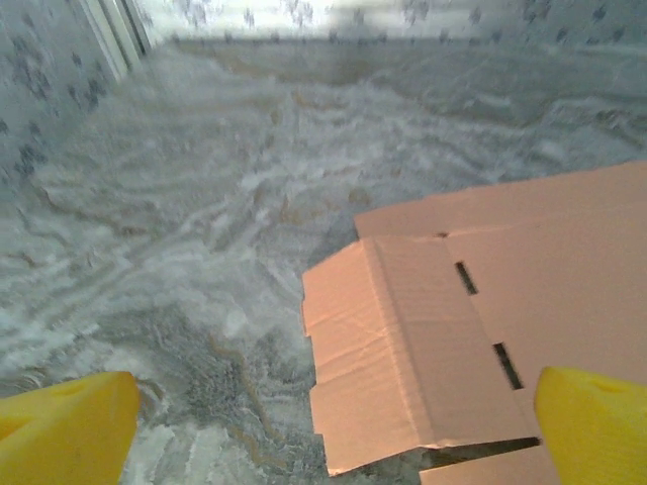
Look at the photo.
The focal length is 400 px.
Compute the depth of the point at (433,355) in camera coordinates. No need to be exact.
16 cm
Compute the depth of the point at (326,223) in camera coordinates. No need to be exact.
24 cm
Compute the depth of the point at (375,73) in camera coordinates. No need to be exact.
36 cm
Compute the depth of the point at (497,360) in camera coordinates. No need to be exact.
16 cm
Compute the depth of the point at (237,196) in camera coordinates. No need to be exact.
26 cm
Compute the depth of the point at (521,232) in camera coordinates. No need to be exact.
21 cm
